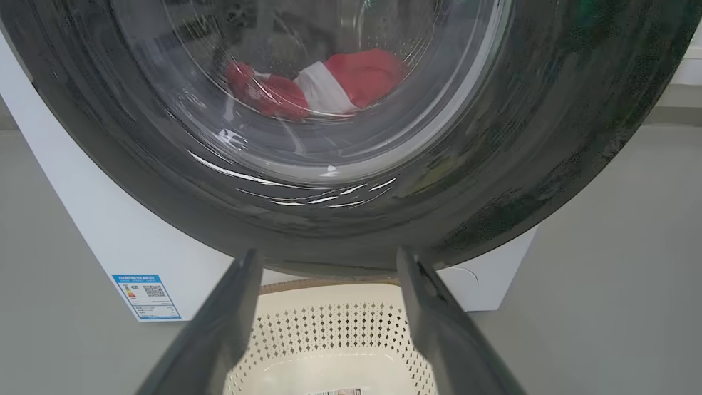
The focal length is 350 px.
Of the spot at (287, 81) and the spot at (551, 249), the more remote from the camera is the spot at (551, 249).
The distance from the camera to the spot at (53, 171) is 14.0 in.
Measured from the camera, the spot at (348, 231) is 15.1 in away.
